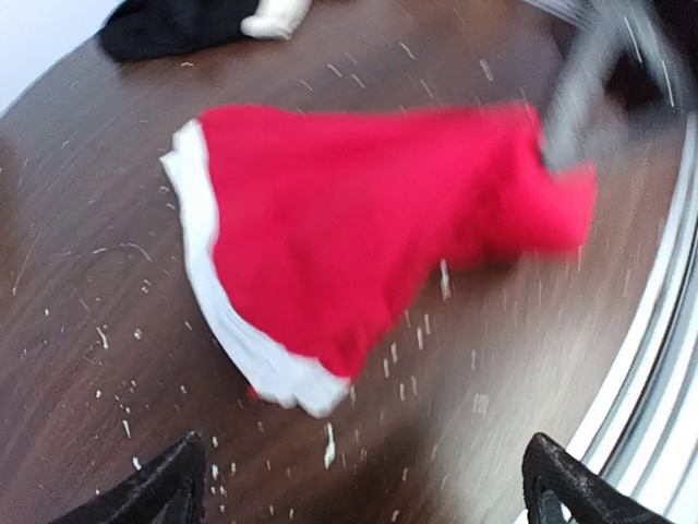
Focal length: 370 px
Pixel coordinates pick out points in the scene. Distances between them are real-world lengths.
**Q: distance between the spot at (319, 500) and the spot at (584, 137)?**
19.0 cm

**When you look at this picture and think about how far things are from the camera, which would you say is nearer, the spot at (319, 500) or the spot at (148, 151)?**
the spot at (319, 500)

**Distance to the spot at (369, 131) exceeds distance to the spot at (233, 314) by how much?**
4.1 cm

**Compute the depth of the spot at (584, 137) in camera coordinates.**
11.4 cm

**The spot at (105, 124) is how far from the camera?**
26.3 cm

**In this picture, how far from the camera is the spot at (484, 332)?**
17.5 cm

